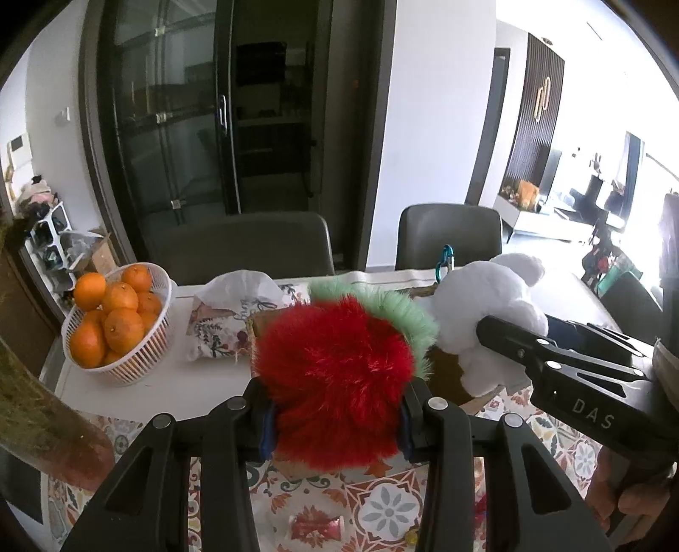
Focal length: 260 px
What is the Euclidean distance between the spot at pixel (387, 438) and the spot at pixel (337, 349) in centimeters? 3.8 centimeters
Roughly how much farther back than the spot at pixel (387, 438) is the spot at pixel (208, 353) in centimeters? Close to 26.7 centimeters.
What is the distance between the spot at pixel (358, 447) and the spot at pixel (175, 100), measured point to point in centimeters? That's roughly 145.7 centimeters.
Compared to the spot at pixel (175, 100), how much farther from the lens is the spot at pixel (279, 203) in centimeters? It's 105.3 centimeters deeper.
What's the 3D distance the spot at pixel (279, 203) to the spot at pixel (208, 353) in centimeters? That's roughly 172.8 centimeters.
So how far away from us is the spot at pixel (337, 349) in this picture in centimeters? 9.0 centimeters, roughly.
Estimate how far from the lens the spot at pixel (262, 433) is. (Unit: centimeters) Maybe 7.0 centimeters.
